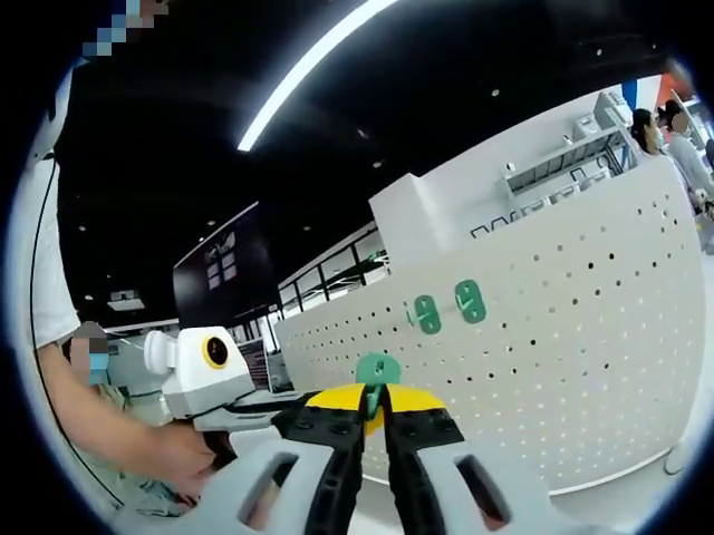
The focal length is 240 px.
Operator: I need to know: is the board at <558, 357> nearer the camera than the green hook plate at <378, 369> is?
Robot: no
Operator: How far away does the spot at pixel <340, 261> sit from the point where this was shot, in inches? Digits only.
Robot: 179.9
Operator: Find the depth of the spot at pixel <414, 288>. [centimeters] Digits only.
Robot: 26.3
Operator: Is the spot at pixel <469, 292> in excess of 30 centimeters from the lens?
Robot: no
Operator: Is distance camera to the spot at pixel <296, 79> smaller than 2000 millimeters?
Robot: yes
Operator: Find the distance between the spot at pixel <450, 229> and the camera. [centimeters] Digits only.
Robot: 273.1
